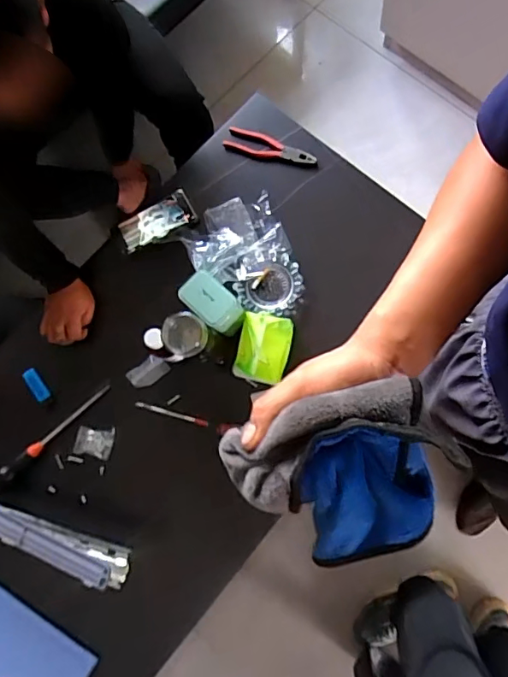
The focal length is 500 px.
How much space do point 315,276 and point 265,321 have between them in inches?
7.51

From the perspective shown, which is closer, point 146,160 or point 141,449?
point 141,449

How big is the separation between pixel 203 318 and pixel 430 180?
99.4cm

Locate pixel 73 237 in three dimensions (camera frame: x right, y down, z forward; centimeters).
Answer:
(-55.0, -33.0, 163.7)

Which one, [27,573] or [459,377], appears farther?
[27,573]

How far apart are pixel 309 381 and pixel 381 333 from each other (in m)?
0.07

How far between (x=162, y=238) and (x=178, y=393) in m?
0.31

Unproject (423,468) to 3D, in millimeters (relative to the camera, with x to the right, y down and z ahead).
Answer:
(136, 100, 396)

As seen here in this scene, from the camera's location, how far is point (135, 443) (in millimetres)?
980

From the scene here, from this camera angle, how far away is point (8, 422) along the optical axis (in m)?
1.02

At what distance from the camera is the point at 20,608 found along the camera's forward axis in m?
0.97

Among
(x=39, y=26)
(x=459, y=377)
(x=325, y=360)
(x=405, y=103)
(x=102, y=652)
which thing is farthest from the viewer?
(x=405, y=103)

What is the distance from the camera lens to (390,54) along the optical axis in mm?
1484

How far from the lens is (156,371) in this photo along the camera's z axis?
0.98 metres

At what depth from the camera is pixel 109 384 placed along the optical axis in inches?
39.32

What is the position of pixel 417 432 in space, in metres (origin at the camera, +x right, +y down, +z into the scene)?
(0.112, 0.061, 0.334)

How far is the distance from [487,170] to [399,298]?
0.12 m

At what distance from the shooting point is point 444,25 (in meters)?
1.39

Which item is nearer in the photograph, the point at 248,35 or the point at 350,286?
the point at 350,286

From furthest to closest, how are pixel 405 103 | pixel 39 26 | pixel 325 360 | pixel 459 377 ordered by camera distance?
pixel 405 103 > pixel 39 26 > pixel 459 377 > pixel 325 360

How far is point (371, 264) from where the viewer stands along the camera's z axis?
104.7 cm

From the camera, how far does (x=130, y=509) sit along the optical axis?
0.97m

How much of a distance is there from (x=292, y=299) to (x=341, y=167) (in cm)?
31.7
